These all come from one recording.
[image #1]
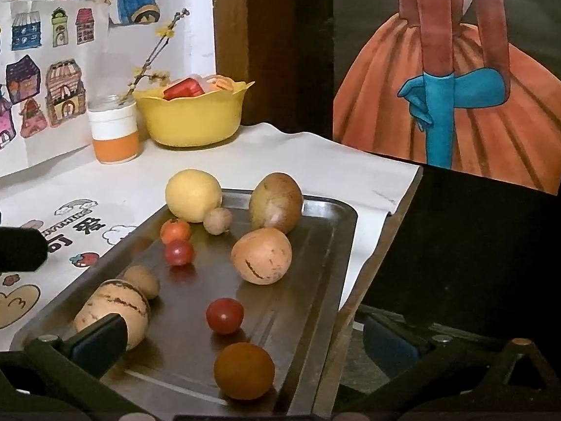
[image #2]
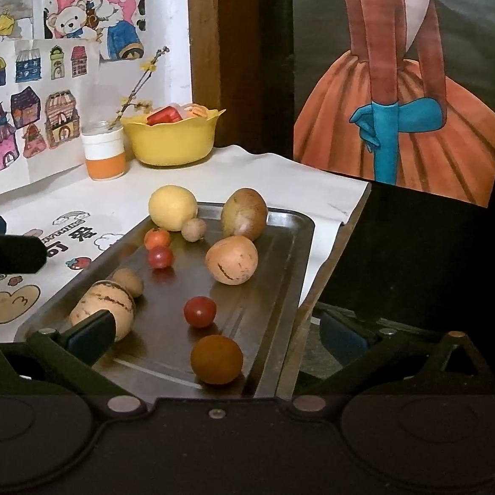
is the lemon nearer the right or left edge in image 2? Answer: left
